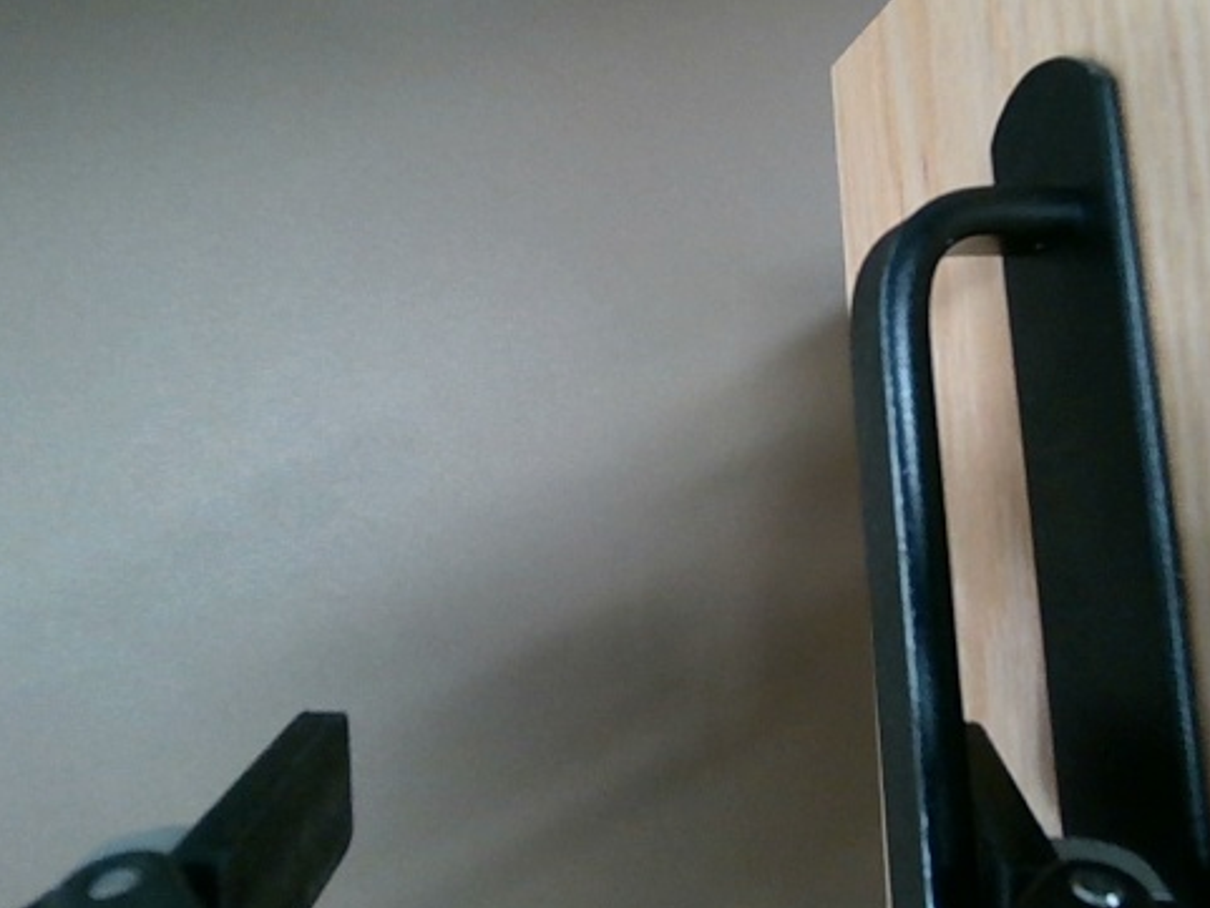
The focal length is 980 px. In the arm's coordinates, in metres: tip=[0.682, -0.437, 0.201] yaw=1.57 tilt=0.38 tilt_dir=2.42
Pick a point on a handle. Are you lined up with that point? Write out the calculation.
Handle: at (906, 584)
Spot straight below the gripper: (526, 576)
Offset right in the picture ≈ 0.025 m
Offset up in the picture ≈ 0.020 m
Picture right, in the arm's axes = (cos(yaw), sin(yaw)) = (cos(1.57), sin(1.57)) = (0.001, 1.000)
Picture up, in the arm's axes = (-sin(yaw), cos(yaw)) = (-1.000, 0.001)
Move = offset right × picture right + offset up × picture up = 0.025 × (0.001, 1.000) + 0.020 × (-1.000, 0.001) = (-0.020, 0.025) m
Target = tip + move = (0.682, -0.437) + (-0.020, 0.025) = (0.662, -0.412) m
Length of the move = √((-0.020)² + 0.025²) = 0.032 m
Lined up (within 0.02 m)? 0.032 ≥ 0.02, so no
